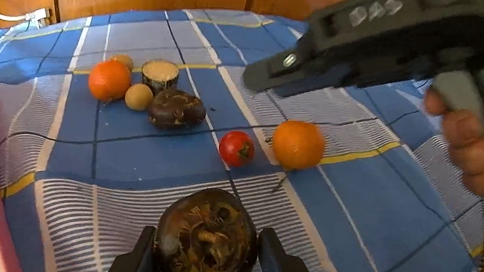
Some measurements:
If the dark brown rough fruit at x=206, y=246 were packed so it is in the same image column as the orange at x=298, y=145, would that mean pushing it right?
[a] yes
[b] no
a
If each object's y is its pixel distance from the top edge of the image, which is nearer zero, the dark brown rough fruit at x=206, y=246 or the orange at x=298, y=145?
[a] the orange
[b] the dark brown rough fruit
a
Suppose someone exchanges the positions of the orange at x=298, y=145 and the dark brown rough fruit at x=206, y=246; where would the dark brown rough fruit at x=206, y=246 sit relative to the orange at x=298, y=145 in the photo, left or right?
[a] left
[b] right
b
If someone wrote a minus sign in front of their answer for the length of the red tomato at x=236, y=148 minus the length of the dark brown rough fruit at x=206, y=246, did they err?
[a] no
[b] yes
a
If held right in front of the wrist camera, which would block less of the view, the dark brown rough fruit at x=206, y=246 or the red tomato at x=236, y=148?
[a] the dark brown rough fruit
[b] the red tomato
b
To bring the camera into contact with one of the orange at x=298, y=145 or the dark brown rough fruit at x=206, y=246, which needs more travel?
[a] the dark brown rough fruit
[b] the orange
b
